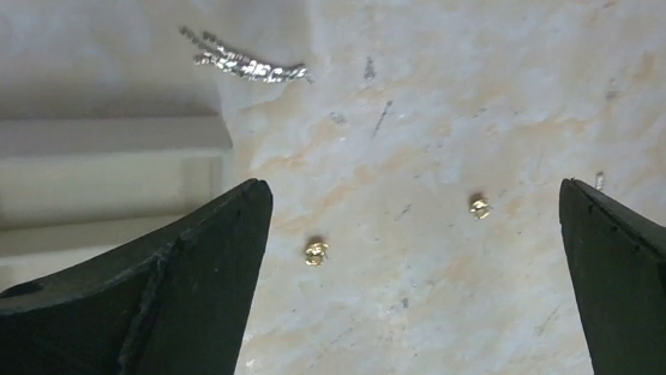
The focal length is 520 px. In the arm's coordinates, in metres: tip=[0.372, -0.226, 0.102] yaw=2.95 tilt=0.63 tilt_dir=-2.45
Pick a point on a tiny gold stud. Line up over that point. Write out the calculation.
Tiny gold stud: at (479, 204)
Where the gripper would land: (326, 94)
Error right in the image ≈ 0.084 m
Error up in the image ≈ -0.078 m
Image right, in the arm's axes = (cos(yaw), sin(yaw)) = (cos(2.95), sin(2.95)) = (-0.982, 0.190)
Image up, in the arm's axes = (-sin(yaw), cos(yaw)) = (-0.190, -0.982)
Move = error right × image right + error up × image up = 0.084 × (-0.982, 0.190) + (-0.078) × (-0.190, -0.982) = (-0.068, 0.093) m
Target = tip + move = (0.372, -0.226) + (-0.068, 0.093) = (0.304, -0.133) m
Distance to move = √((-0.068)² + 0.093²) = 0.115 m
Lined up to begin with (within 0.02 m)? 0.115 ≥ 0.02, so no
